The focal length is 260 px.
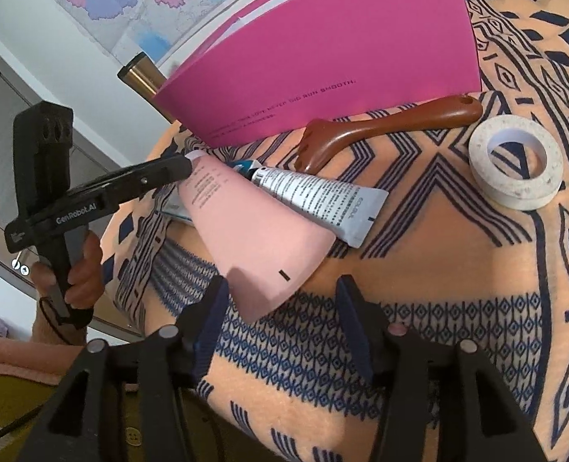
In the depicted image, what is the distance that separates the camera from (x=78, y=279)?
17.2 cm

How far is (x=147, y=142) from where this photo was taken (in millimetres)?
993

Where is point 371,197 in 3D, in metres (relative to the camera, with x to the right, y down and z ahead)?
(0.048, -0.018, 0.135)

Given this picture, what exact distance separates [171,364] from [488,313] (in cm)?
11.7

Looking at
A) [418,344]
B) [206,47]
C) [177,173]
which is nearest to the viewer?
[418,344]

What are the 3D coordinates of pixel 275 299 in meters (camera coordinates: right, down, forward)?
(-0.004, 0.033, 0.120)

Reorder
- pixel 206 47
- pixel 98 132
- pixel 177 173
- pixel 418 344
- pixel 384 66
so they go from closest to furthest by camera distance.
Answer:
pixel 418 344 → pixel 384 66 → pixel 177 173 → pixel 206 47 → pixel 98 132

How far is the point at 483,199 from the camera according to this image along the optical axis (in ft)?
0.32

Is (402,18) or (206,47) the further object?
(206,47)

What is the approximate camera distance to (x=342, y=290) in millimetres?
105

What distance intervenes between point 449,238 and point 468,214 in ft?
0.05

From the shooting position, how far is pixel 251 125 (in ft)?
0.76

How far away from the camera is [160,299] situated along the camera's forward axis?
212mm

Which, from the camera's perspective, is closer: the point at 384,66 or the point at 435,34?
the point at 435,34

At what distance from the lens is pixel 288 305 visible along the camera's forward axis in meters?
0.14

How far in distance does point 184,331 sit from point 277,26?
177mm

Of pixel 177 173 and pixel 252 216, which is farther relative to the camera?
pixel 177 173

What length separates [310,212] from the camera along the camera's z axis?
147 millimetres

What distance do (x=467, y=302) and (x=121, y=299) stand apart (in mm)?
336

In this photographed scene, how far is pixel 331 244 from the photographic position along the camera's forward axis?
128 mm

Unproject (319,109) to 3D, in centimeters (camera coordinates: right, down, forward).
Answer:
(2.9, -9.9, 19.2)

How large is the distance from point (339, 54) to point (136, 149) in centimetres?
128.7

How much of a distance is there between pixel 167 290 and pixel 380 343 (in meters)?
0.20
